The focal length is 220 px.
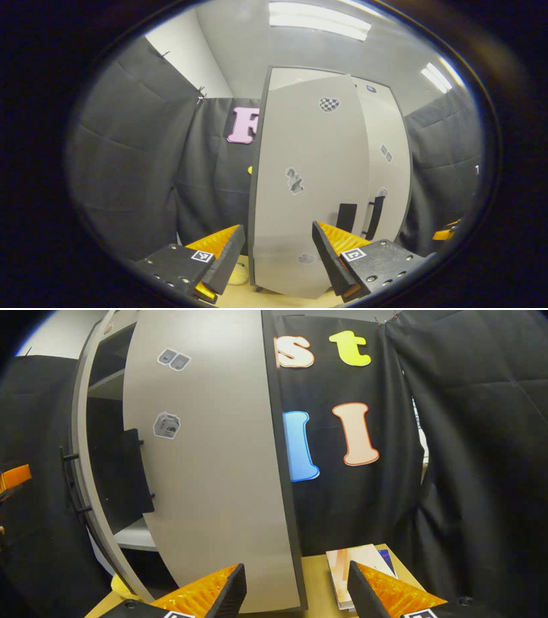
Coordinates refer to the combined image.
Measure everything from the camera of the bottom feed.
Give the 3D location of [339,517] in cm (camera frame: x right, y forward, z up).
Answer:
(29.4, 89.0, -27.6)

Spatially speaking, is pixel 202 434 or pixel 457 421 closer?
pixel 202 434

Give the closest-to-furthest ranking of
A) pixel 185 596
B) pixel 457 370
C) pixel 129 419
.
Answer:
pixel 185 596 → pixel 129 419 → pixel 457 370

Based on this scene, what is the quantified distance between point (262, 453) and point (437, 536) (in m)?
0.950

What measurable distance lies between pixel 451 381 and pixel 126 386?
3.157 feet

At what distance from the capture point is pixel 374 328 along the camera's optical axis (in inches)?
34.54

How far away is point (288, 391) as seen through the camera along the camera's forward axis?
864 millimetres

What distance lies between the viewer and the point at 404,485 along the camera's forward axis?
870 mm

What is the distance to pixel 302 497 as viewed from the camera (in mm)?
861

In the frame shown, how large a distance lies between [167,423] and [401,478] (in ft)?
3.212

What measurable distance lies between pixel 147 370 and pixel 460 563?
1.185 m

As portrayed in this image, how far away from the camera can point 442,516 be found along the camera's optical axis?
2.262 ft

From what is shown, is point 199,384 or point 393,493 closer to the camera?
point 199,384

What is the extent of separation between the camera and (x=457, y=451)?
58.7 centimetres

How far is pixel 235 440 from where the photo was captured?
0.320 m

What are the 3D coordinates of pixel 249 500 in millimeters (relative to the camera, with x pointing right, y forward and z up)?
(-42, 338, -68)

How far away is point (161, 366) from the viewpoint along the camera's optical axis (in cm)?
27.8
